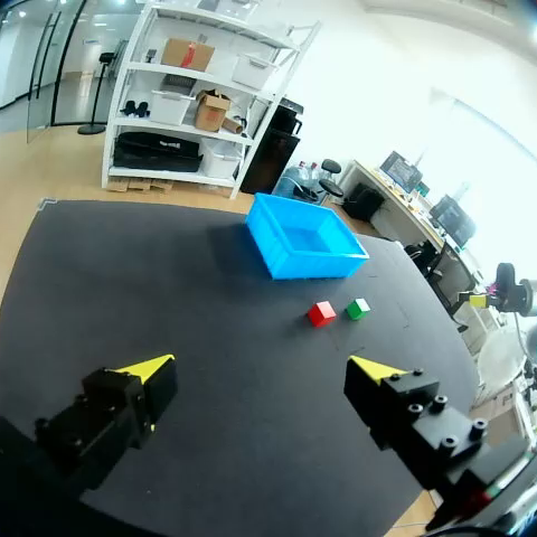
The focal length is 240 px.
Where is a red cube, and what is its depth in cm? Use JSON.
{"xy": [319, 314], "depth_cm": 36.3}
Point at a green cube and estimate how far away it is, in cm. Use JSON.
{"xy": [358, 308], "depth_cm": 41.3}
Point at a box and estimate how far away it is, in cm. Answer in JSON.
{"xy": [310, 266], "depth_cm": 41.4}
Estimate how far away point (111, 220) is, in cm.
33.8
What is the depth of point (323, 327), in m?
0.379
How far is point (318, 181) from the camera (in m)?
2.356
